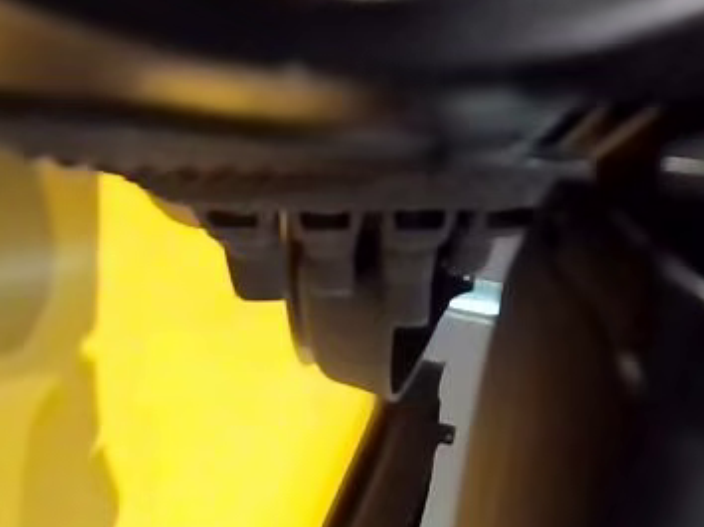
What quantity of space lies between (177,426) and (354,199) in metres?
0.12

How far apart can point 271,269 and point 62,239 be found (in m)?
0.04

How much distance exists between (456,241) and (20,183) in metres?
0.07

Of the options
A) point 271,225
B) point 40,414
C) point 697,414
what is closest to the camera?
point 697,414

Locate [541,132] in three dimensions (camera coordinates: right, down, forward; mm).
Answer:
(19, -13, 61)

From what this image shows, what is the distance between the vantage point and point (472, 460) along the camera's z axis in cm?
7.4

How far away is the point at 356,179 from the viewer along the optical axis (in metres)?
0.08

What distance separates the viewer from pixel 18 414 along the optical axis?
127 millimetres

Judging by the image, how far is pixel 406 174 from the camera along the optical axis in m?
0.07

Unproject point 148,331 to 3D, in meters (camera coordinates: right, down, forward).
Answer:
(-0.052, 0.018, 0.152)

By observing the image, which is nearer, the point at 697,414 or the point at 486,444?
the point at 697,414

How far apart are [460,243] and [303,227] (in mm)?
27

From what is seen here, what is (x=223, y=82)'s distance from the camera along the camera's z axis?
0.06m

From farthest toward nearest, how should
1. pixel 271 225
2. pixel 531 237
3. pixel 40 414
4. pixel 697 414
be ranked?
1. pixel 40 414
2. pixel 271 225
3. pixel 531 237
4. pixel 697 414

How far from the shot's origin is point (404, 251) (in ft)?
0.34

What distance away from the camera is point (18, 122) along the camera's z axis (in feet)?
0.21

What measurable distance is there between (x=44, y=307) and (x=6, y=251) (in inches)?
0.72

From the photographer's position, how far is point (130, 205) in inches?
5.34

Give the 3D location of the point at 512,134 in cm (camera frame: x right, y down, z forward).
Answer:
(1.6, -1.3, 6.2)

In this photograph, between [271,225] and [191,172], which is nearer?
[191,172]

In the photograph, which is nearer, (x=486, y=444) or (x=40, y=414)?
(x=486, y=444)

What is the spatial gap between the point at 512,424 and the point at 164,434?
0.14 m

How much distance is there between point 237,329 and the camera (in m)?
0.19
